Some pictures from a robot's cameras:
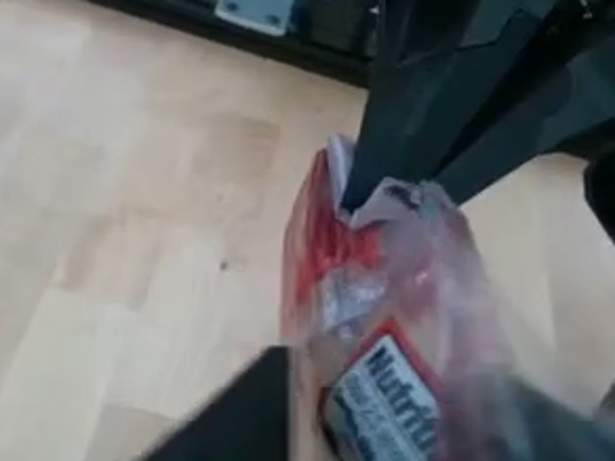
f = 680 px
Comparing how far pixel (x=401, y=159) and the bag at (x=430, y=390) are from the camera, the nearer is the bag at (x=430, y=390).
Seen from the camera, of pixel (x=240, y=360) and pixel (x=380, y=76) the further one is pixel (x=240, y=360).
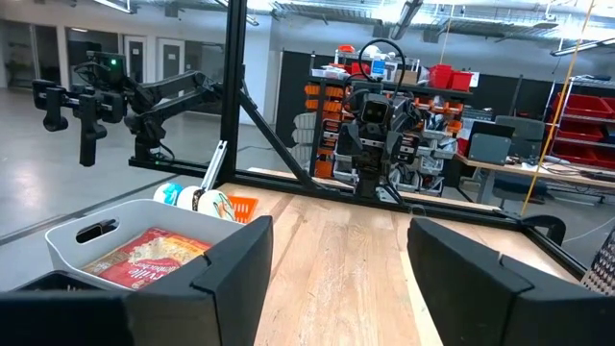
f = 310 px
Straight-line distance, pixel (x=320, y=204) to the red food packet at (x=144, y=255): 17 inches.
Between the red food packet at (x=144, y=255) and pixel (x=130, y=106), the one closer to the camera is the red food packet at (x=144, y=255).
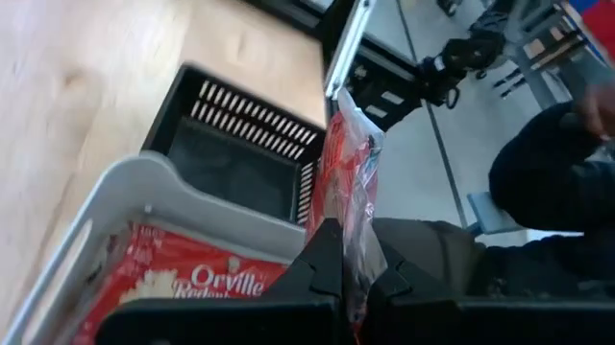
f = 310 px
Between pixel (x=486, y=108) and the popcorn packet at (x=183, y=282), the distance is 142 inches.
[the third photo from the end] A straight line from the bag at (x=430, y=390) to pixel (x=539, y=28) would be 4 inches long.
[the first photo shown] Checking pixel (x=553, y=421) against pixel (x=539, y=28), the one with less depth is pixel (x=553, y=421).
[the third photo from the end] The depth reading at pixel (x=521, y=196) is 19 inches.
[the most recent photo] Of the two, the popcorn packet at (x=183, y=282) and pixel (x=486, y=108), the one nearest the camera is the popcorn packet at (x=183, y=282).
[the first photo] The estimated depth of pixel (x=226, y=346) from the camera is 13 inches.
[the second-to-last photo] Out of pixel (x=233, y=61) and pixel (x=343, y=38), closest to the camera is pixel (x=233, y=61).
